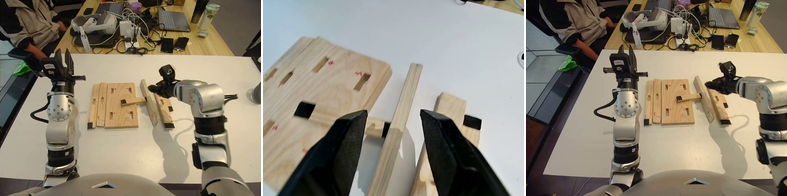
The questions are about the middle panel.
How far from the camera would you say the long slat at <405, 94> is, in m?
approx. 0.183 m
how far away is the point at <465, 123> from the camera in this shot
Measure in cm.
approx. 16.7 cm
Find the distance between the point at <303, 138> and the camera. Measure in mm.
approx. 155 mm
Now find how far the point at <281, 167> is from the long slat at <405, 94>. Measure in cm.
approx. 17.7 cm
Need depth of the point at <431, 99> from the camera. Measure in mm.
approx. 196 mm
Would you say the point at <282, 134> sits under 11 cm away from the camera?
no
